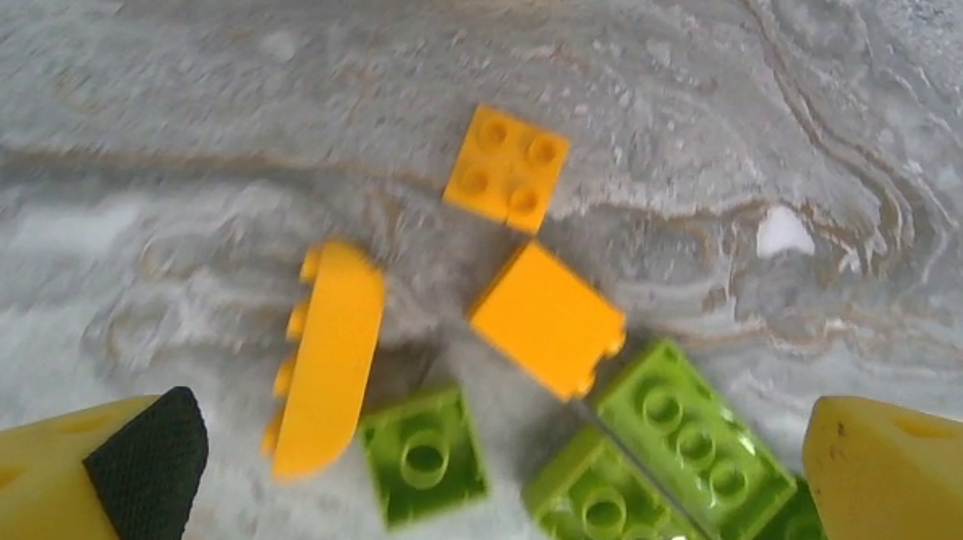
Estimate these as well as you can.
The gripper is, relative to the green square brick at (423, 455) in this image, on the right.
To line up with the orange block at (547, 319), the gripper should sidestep right.
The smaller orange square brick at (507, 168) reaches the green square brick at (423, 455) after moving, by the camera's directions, 0.02m to the left, 0.08m down and 0.02m back.
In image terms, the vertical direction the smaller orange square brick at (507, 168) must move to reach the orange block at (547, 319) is down.
